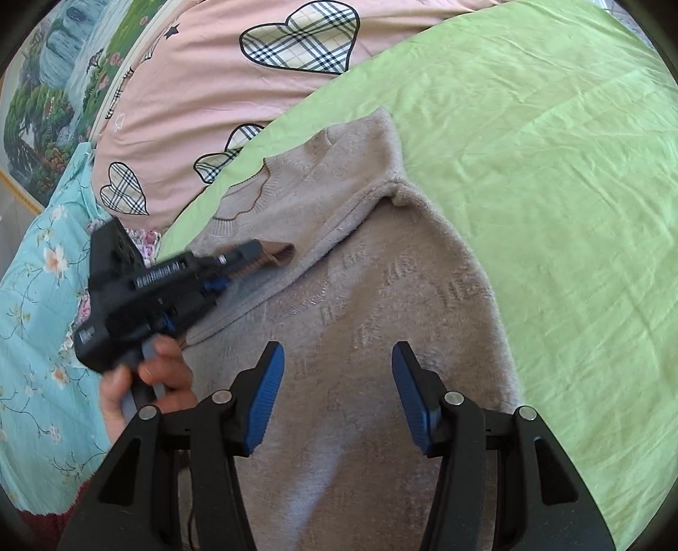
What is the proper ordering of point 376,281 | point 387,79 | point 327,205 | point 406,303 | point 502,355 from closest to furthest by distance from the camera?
point 502,355, point 406,303, point 376,281, point 327,205, point 387,79

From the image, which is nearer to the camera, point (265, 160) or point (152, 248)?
point (265, 160)

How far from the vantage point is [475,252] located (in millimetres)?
138

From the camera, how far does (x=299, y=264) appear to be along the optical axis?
0.234 m

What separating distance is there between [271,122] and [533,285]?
512 mm

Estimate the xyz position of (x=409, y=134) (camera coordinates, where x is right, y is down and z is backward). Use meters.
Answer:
(0.074, -0.148, -0.240)

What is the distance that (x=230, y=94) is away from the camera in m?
0.376

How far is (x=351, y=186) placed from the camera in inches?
10.07

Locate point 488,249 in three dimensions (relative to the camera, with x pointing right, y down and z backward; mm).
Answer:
(86, -15, -133)

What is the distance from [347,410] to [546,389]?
0.109 metres

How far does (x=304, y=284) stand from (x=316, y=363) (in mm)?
75

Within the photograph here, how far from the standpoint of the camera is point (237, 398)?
0.077 m

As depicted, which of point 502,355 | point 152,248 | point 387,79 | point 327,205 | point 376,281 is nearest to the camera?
point 502,355

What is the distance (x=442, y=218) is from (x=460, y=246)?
0.084ft

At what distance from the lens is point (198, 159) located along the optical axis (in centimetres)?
47.7

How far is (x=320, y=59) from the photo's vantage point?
0.345 metres

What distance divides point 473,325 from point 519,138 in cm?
15.5

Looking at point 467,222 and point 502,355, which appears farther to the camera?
point 467,222

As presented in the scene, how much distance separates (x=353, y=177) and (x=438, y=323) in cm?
19.0

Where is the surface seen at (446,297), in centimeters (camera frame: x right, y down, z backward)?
(5.7, 1.2, -13.0)

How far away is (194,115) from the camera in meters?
0.394

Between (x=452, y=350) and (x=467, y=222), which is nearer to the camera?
(x=452, y=350)

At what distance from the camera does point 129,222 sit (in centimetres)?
59.0
